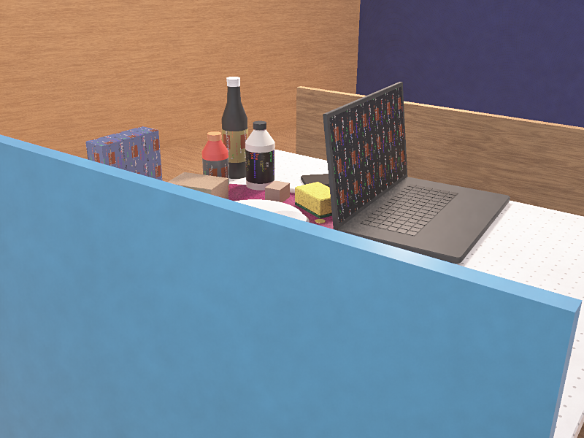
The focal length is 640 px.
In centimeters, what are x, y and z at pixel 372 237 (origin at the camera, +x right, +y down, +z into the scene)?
(14.8, 3.4, 116.9)

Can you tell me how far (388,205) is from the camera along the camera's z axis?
1.31m

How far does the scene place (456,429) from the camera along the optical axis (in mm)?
514

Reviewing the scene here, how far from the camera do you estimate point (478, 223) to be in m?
1.23

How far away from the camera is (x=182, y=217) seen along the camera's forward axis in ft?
2.07

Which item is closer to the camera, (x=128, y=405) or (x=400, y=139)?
(x=128, y=405)

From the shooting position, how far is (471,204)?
4.340 feet

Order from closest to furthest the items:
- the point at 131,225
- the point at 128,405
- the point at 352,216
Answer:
the point at 131,225 → the point at 128,405 → the point at 352,216

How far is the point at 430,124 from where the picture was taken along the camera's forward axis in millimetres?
1572

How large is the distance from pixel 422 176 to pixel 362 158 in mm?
409

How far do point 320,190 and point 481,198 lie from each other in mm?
347

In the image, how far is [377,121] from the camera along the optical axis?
1.31 meters

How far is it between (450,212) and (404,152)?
0.23 metres

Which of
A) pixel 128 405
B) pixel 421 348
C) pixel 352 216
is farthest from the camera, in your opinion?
pixel 352 216

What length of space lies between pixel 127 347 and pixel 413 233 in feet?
1.99

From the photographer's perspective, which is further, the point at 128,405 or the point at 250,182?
the point at 250,182

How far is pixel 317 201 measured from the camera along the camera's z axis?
1271 mm

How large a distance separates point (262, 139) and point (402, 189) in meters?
0.33

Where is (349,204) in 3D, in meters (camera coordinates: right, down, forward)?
(0.111, -0.029, 1.236)

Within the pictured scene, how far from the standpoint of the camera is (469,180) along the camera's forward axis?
5.115 feet

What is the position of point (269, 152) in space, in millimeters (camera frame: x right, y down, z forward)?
(-49, -147, 1404)

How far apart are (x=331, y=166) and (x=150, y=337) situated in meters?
0.54
